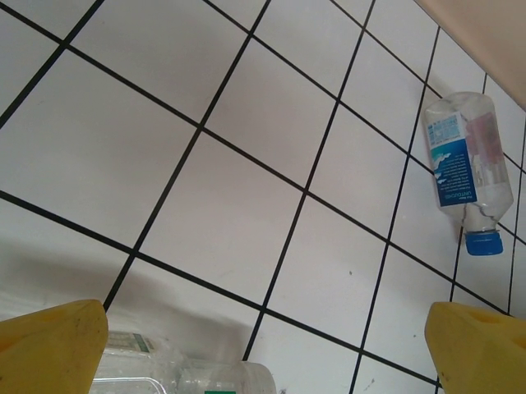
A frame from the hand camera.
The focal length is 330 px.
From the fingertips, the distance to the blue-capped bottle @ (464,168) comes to 30 cm.
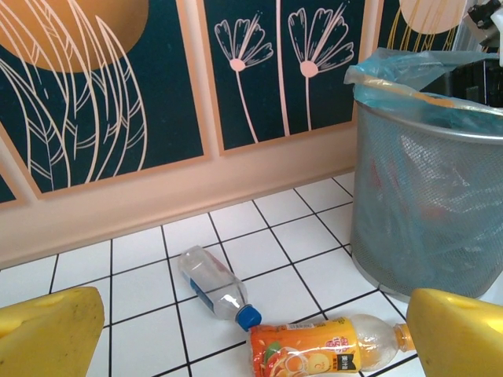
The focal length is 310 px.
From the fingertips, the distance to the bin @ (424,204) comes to 32 cm.
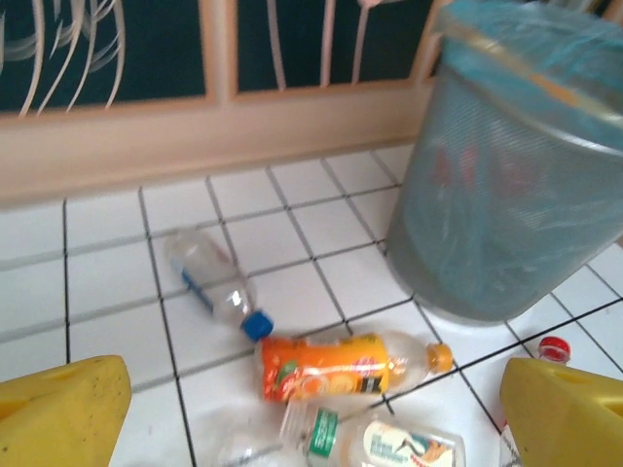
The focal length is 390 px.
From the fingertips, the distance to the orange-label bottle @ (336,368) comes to 29 cm.
